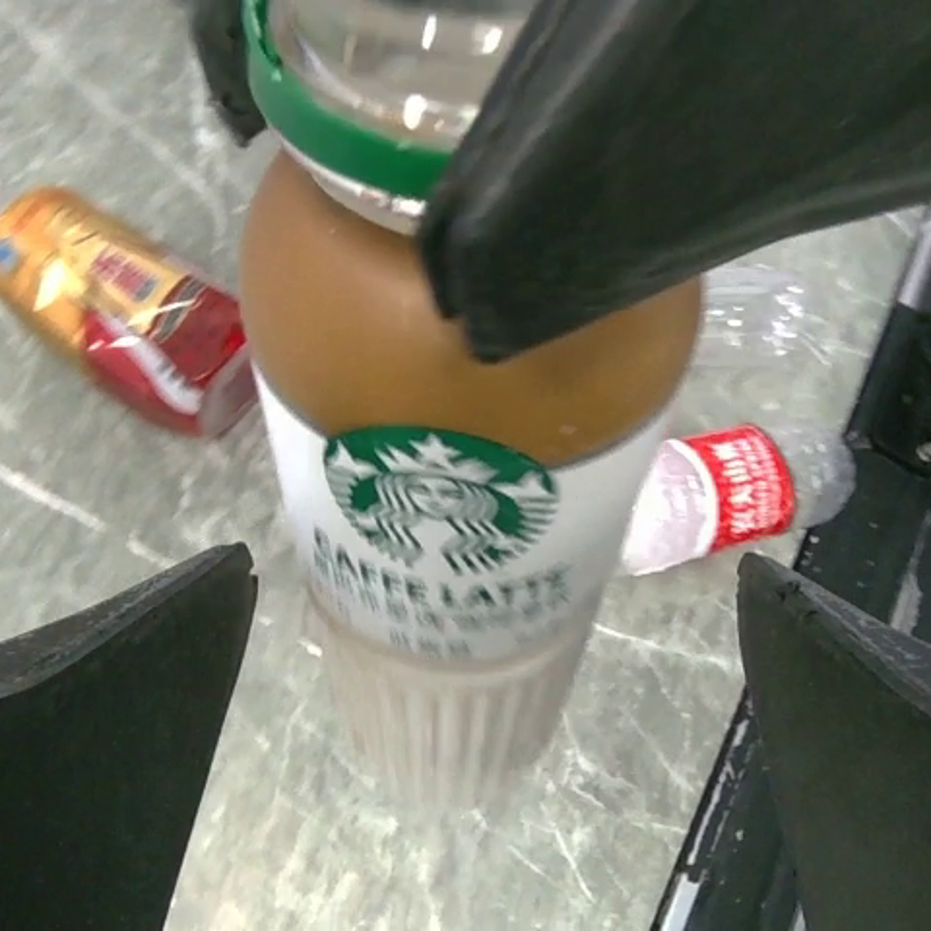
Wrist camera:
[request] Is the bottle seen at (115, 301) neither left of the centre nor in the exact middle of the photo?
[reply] no
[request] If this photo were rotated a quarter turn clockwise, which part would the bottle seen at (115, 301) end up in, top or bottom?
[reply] top
